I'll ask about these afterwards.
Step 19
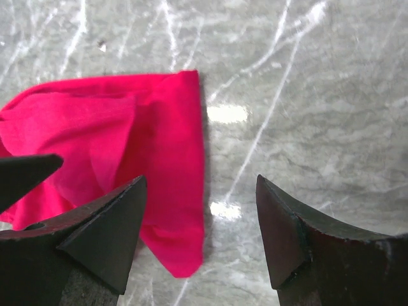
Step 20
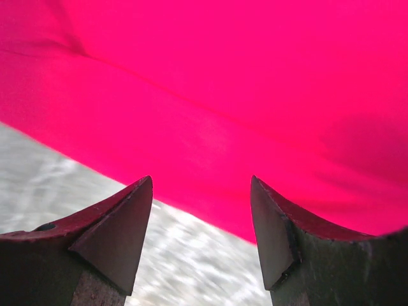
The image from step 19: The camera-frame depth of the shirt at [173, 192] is 0.245 m.
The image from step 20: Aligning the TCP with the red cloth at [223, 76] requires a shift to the right.
